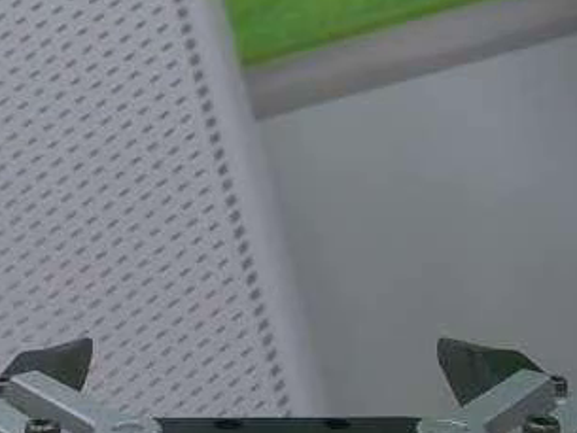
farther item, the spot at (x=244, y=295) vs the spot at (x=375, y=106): spot at (x=375, y=106)
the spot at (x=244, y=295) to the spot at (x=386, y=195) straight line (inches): 21.7
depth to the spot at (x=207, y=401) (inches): 25.6
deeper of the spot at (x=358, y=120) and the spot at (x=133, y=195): spot at (x=358, y=120)
